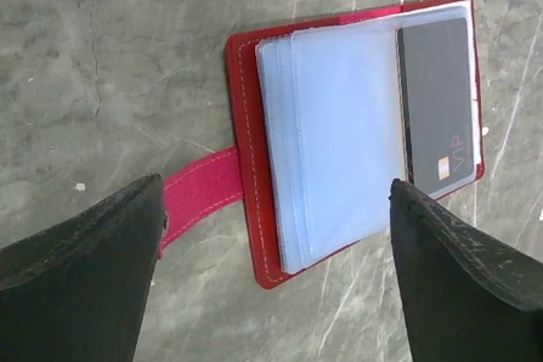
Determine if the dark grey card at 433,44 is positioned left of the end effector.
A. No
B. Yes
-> A.
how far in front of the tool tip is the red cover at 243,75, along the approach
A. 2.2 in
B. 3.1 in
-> A.
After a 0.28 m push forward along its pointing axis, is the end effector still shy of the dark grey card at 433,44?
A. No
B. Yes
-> A.
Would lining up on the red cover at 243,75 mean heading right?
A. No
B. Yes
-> A.
